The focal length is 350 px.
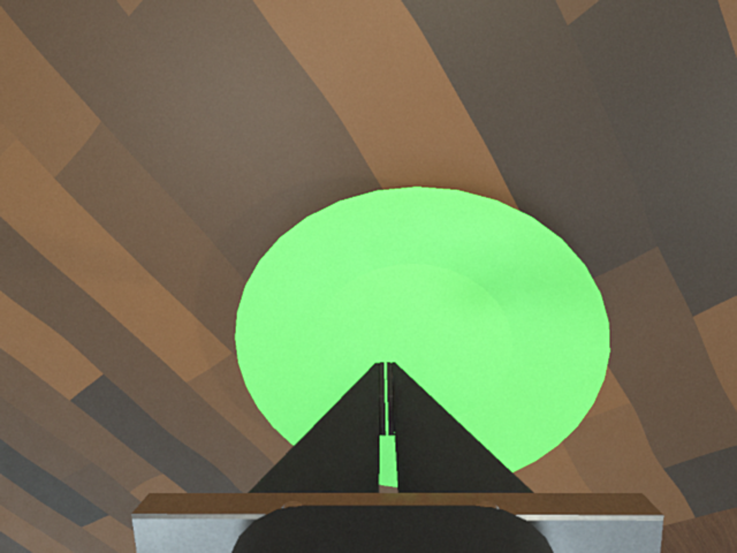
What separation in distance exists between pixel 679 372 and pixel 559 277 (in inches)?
4.88

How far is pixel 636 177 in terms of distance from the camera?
0.610 ft

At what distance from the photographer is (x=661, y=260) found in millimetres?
203

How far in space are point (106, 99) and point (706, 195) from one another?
328 mm

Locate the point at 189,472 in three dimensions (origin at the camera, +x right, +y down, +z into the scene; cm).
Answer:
(-16.8, 18.4, 33.2)

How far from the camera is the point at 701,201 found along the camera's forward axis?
0.615ft

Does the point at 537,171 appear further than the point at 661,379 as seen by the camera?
No

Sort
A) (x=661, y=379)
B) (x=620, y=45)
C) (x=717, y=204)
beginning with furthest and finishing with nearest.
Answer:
(x=661, y=379) → (x=717, y=204) → (x=620, y=45)

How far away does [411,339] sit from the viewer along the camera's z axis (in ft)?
0.781

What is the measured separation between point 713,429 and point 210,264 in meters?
0.366

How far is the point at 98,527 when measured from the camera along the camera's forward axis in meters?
0.390

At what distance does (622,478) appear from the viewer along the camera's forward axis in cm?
27.8

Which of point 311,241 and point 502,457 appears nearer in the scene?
point 311,241

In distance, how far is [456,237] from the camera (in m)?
0.197

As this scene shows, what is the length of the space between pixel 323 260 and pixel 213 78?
0.367 feet

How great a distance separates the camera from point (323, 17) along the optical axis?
17.0 cm

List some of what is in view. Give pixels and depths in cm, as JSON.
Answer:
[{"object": "plate", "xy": [428, 313], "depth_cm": 22.9}]

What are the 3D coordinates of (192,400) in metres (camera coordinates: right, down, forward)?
(-0.144, 0.101, 0.290)
